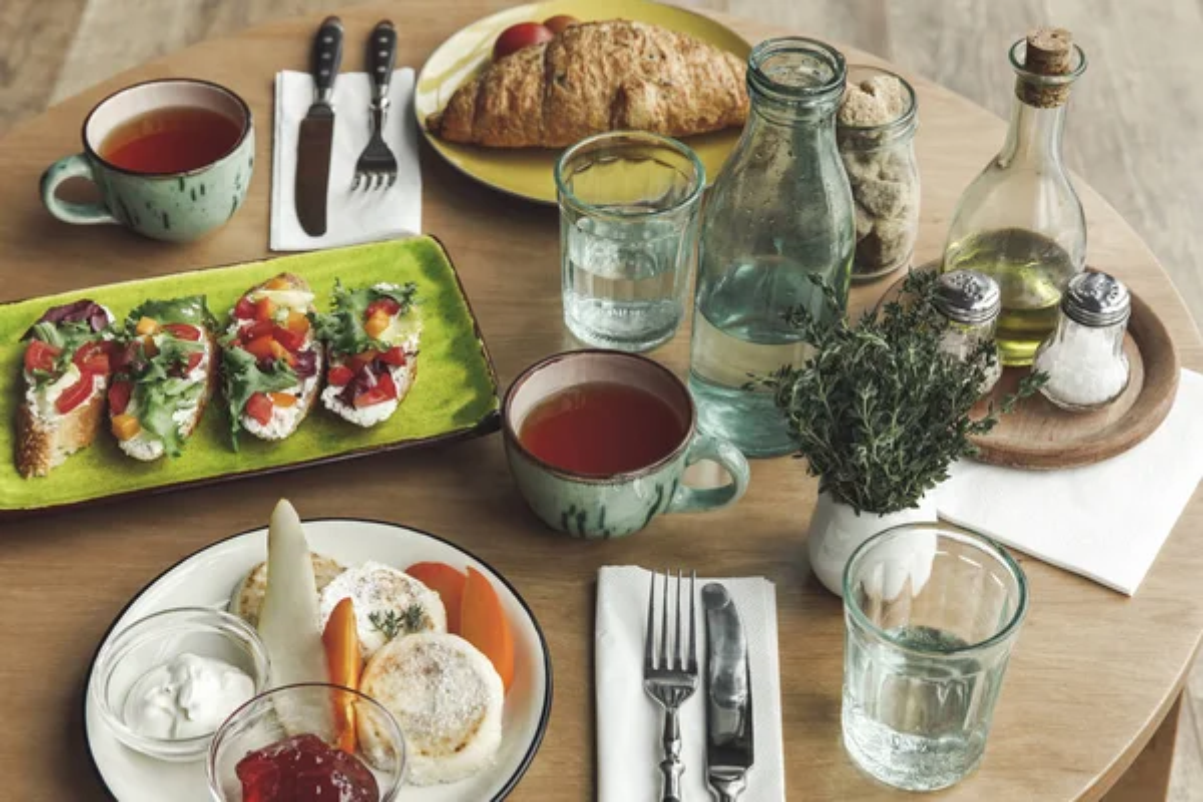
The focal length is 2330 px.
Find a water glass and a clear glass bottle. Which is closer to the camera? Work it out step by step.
Water glass: pixel (927, 650), depth ≈ 91.1 cm
Clear glass bottle: pixel (770, 239), depth ≈ 108.1 cm
Comparison: 91.1 < 108.1
Closer: water glass
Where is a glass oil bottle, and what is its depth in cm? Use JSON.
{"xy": [1027, 201], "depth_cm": 109.7}
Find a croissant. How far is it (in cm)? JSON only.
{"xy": [596, 89], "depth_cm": 124.3}
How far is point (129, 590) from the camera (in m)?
1.021
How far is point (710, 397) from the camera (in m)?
1.104
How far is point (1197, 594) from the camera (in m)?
1.020
